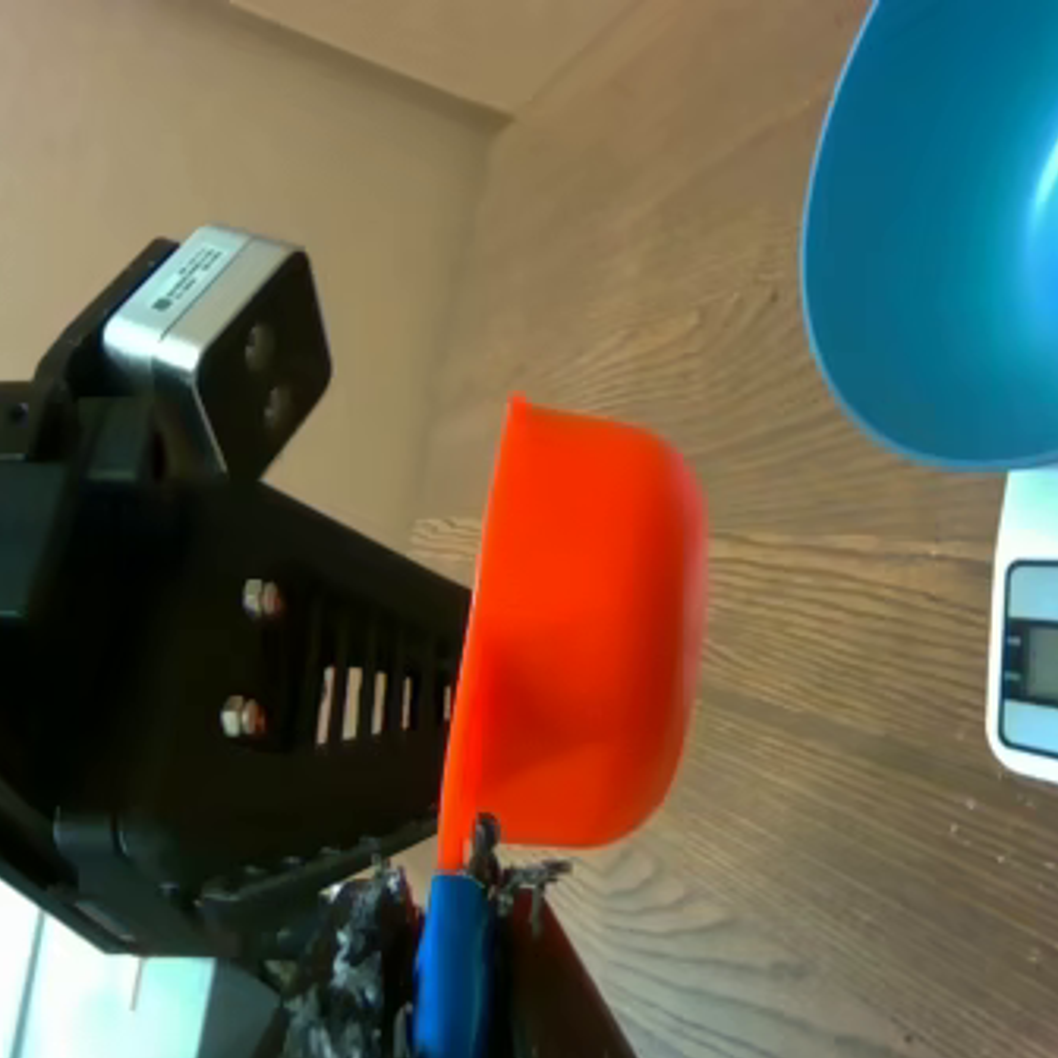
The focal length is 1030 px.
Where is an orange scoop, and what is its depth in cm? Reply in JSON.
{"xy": [590, 577], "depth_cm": 12.1}
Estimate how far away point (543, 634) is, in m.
0.119
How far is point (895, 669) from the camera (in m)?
0.371
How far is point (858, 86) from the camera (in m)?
0.286
